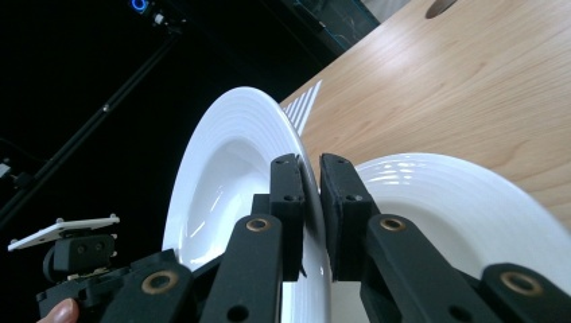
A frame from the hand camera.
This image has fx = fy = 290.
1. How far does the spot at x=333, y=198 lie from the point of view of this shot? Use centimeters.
Around 8.0 cm.
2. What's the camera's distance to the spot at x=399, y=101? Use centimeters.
Around 30.5 cm.
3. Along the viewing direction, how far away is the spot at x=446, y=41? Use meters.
Around 0.301 m.
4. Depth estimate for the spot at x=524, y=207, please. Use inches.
Around 4.3 in.
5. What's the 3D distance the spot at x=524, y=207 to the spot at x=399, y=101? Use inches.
Around 8.4 in.
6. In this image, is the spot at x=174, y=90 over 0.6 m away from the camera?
Yes.
